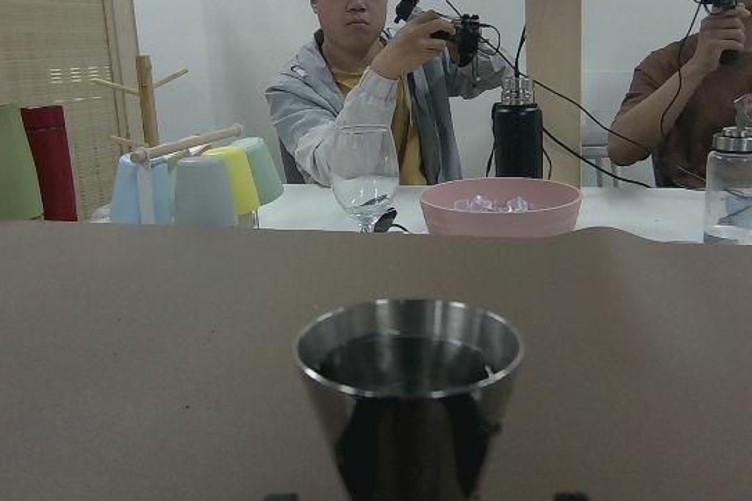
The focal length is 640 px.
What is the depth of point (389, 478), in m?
0.190
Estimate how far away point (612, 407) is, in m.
0.310
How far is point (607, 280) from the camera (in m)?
0.469
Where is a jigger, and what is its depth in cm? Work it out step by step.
Pixel: (400, 417)
Edges: (310, 399), (507, 399)
Apparent size = 507 - 310 = 197 px
Physical size ~ 6.1 cm
Distance from the camera = focal length * physical size / apparent size = 640 * 6.1 / 197 = 19.8 cm
